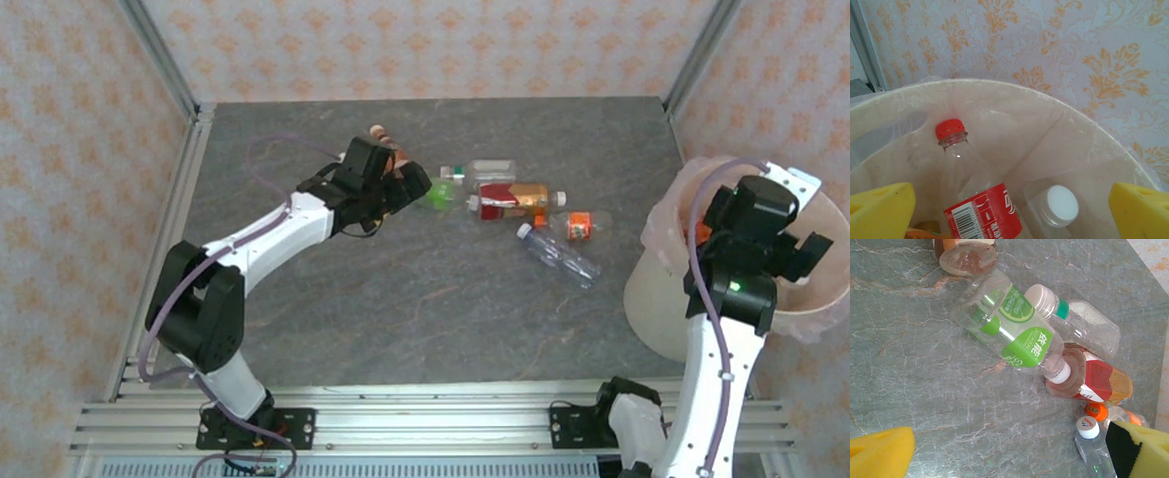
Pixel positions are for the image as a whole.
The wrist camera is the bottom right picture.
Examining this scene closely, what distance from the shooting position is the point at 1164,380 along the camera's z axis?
58.8cm

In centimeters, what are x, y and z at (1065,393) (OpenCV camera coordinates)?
(7.5, 4.5, 25.5)

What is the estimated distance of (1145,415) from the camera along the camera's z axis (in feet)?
1.684

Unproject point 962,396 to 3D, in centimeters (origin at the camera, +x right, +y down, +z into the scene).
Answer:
(-4.9, 4.2, 21.7)

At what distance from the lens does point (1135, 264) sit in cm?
45.3

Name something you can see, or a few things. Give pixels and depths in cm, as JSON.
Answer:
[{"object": "green-label bottle", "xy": [1012, 334], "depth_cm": 18.5}]

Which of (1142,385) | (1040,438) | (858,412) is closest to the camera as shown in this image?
(858,412)

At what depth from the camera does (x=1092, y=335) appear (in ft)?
0.870

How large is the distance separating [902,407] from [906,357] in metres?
0.047

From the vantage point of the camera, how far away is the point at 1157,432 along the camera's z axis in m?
0.076

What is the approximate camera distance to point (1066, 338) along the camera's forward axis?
0.854ft

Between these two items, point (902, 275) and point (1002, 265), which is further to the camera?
point (1002, 265)

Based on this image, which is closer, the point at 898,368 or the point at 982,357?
the point at 898,368

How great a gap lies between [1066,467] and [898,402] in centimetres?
28.7

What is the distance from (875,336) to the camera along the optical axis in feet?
0.554

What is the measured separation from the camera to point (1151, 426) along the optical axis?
53.5 cm

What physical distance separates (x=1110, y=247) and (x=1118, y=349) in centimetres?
20.8

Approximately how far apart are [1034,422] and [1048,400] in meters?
0.040
